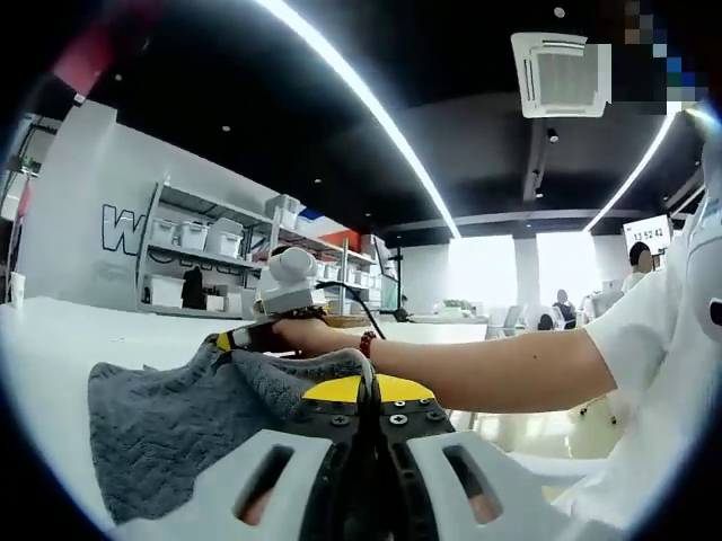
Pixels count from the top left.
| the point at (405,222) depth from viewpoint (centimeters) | 546 |
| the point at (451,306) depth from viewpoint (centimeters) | 359 |
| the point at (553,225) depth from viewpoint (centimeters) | 441 |
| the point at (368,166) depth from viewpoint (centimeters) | 343 |
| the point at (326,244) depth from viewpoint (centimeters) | 371 |
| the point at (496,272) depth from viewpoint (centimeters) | 502 |
